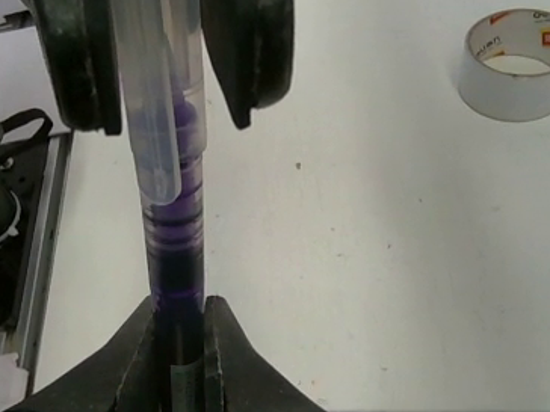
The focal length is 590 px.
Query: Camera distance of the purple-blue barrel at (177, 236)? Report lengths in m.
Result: 0.098
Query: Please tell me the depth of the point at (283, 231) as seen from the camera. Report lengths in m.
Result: 0.462
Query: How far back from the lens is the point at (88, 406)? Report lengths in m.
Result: 0.076
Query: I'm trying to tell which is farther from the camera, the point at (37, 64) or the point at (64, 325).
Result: point at (37, 64)
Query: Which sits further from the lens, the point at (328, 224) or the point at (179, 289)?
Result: point at (328, 224)
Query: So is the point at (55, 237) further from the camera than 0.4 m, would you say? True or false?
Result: true
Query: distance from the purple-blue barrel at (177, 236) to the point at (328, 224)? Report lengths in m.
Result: 0.366
